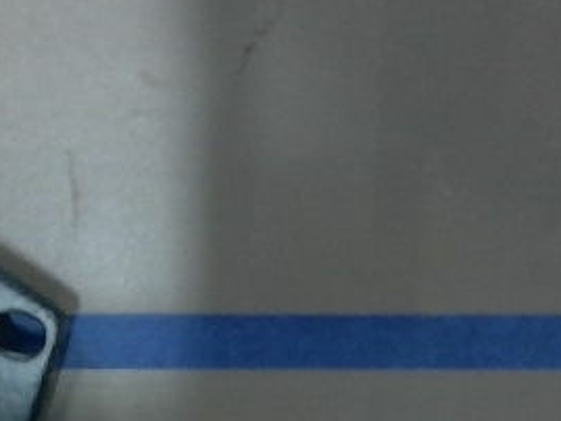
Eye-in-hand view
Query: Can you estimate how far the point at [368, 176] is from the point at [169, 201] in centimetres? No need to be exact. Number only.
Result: 3
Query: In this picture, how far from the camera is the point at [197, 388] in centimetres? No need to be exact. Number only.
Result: 17
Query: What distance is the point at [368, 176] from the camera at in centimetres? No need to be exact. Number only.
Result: 17
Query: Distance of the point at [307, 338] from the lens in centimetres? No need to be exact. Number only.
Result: 17
